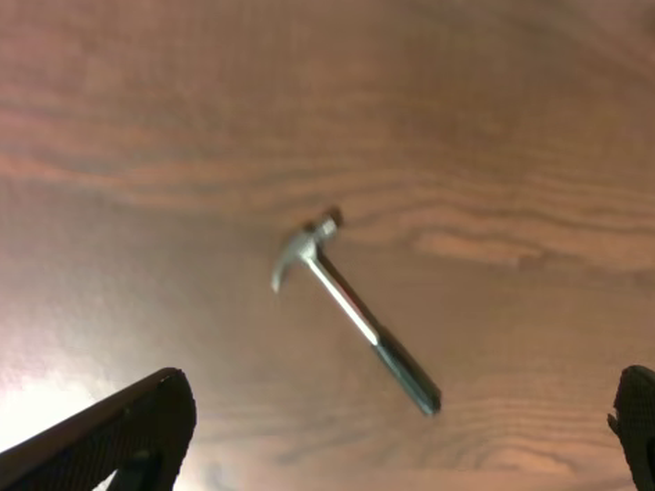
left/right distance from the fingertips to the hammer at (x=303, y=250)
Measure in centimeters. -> 7.2 to the left
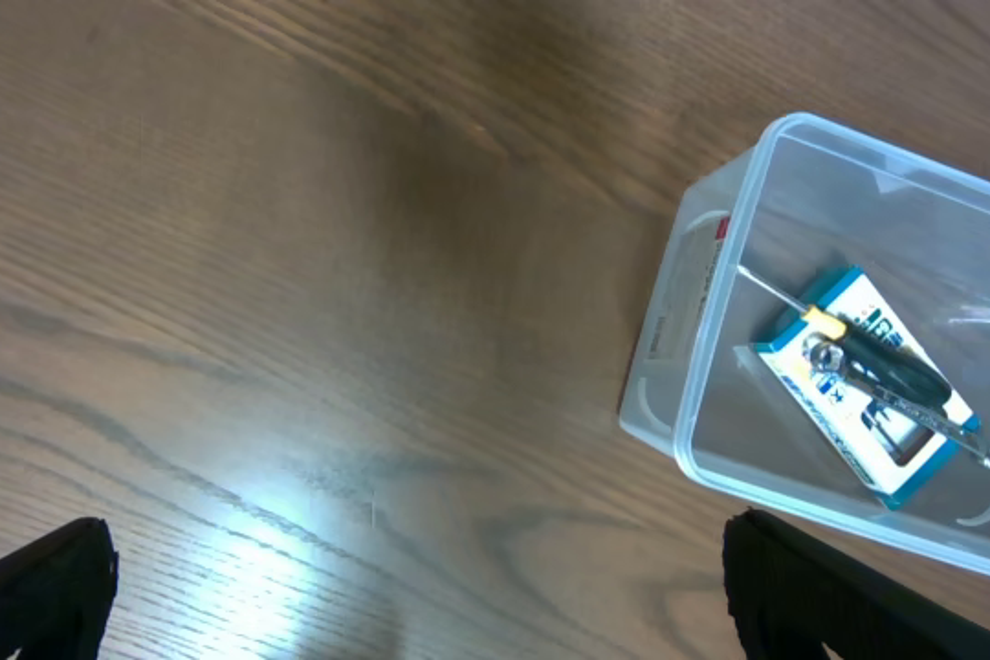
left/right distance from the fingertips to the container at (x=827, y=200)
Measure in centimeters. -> 24.5 to the right
